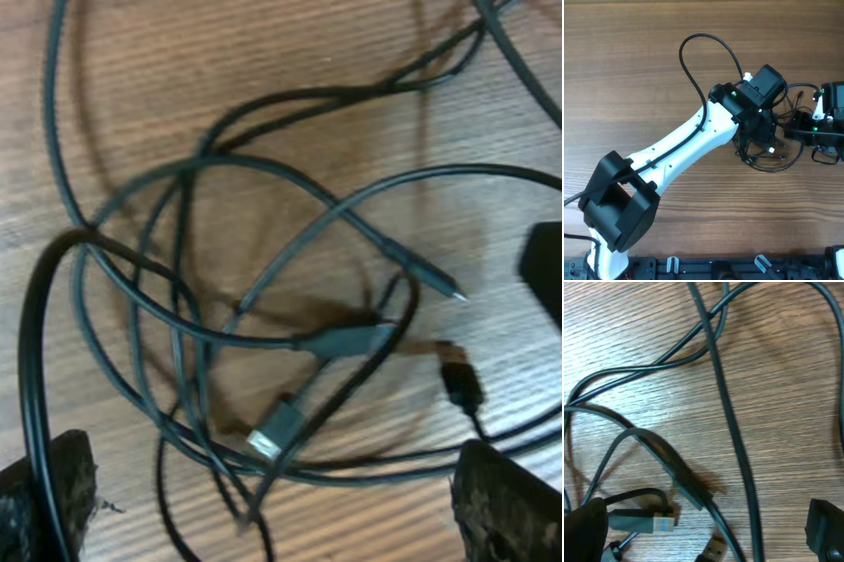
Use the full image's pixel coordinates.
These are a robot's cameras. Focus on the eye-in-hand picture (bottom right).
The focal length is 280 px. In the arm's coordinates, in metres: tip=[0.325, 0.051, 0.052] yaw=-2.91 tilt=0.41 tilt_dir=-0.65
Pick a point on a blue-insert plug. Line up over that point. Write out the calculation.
Blue-insert plug: at (647, 522)
Spot straight below the gripper: (741, 460)
Gap right in the image ≈ -0.056 m
Gap up in the image ≈ -0.042 m
Image right, in the arm's axes = (cos(yaw), sin(yaw)) = (cos(-2.91), sin(-2.91)) = (-0.973, -0.230)
Image up, in the arm's axes = (-sin(yaw), cos(yaw)) = (0.230, -0.973)
Move = gap right · image right + gap up · image up = -0.056 · (-0.973, -0.230) + (-0.042) · (0.230, -0.973) = (0.045, 0.054) m
New position = tip + move = (0.325, 0.051) + (0.045, 0.054) = (0.370, 0.105) m
Distance to move = √(0.045² + 0.054²) = 0.070 m
Lined up before the move (within 0.02 m)? 0.070 ≥ 0.02, so no
